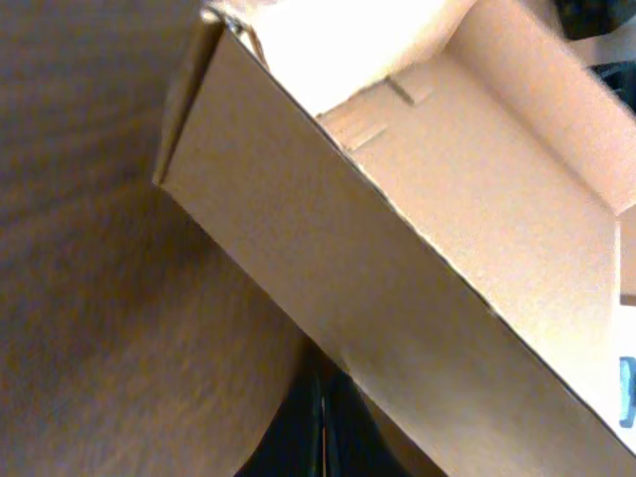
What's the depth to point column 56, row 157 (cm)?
9.2 cm
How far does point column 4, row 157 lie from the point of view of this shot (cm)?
8.5 cm
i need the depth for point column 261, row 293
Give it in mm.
144 mm
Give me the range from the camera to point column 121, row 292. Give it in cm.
10.4 cm
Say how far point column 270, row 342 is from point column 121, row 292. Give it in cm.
5.8 cm
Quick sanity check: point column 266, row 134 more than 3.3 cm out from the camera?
Yes
